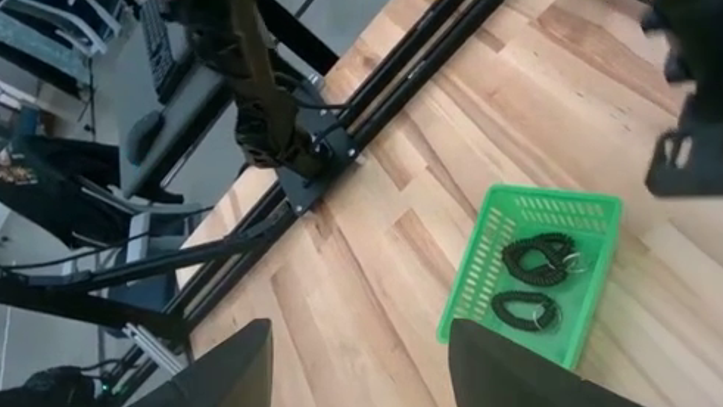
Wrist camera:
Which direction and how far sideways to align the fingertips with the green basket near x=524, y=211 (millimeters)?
179 mm right
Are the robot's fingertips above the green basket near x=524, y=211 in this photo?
No
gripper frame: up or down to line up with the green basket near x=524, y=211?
Down
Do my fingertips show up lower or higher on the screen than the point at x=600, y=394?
Higher
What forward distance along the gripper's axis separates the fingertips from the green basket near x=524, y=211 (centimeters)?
About 33.1 cm
